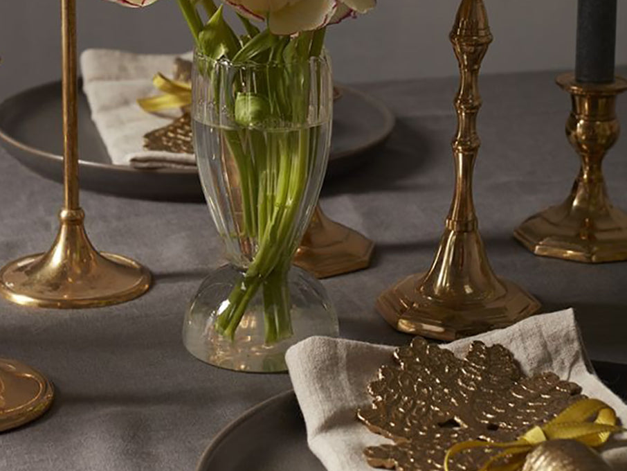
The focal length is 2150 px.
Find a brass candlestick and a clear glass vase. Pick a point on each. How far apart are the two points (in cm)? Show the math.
Brass candlestick: pixel (460, 246), depth ≈ 103.9 cm
Clear glass vase: pixel (260, 206), depth ≈ 97.2 cm
Difference in the image plane ≈ 10.0 cm
Depth difference = 103.9 - 97.2 = 6.7 cm
Distance = sqrt(difference in the image plane^2 + depth difference^2) = sqrt(10.0^2 + 6.7^2) = 12.0 cm
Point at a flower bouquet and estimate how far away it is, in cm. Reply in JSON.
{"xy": [271, 31], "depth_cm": 93.2}
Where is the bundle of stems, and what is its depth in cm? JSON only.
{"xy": [261, 149], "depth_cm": 96.9}
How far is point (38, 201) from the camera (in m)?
1.20
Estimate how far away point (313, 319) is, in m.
0.99
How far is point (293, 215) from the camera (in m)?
0.97
